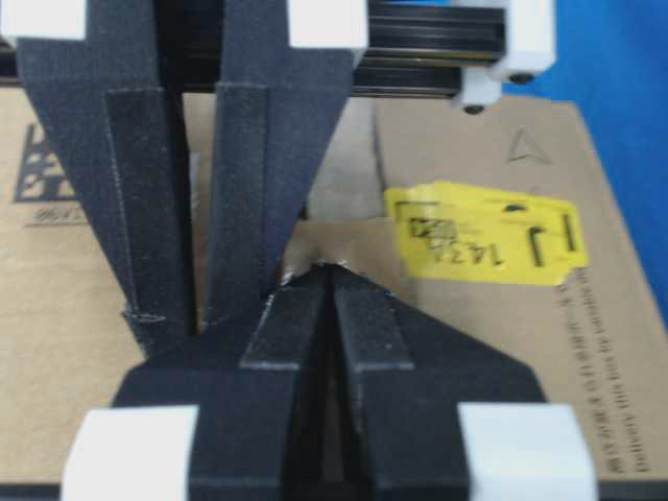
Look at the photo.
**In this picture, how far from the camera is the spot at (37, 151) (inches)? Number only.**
8

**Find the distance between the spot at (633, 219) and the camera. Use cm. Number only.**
35

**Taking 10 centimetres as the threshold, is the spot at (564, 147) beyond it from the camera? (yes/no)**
Yes.

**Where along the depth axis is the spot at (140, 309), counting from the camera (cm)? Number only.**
13

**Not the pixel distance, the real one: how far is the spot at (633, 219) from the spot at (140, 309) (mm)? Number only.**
298

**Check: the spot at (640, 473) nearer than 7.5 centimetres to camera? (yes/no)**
No.

